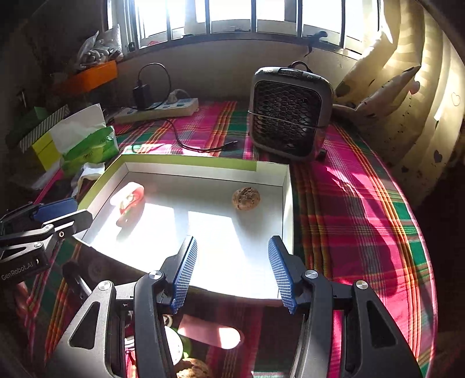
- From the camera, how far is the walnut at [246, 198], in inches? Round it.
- 7 in
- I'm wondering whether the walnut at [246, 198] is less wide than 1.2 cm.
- no
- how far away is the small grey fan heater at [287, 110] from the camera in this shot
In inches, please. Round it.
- 8 in
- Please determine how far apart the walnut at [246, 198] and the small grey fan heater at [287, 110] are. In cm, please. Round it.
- 13 cm
